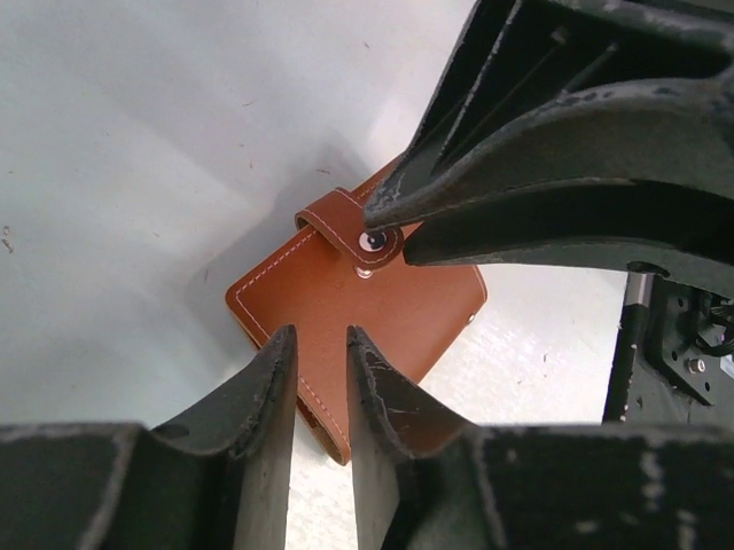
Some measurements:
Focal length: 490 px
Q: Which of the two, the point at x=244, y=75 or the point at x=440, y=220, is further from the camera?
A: The point at x=244, y=75
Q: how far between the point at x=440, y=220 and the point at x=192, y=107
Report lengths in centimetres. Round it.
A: 10 centimetres
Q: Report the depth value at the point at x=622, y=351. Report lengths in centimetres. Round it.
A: 31 centimetres
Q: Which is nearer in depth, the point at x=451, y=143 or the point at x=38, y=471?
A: The point at x=38, y=471
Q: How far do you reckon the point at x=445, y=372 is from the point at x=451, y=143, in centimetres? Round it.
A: 12 centimetres
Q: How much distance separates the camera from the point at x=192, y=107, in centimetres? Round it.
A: 18 centimetres
